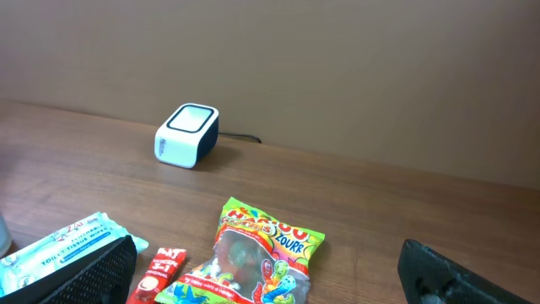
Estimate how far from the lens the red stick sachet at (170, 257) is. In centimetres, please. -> Roughly 30.6 centimetres.
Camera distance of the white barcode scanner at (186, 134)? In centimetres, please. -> 49.5 centimetres or so.
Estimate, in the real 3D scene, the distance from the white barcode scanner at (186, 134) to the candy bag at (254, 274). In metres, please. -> My estimate is 0.300 metres.
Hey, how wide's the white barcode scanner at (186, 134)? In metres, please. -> Looks like 0.109 metres.
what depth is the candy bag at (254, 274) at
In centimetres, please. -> 27.5 centimetres, roughly.
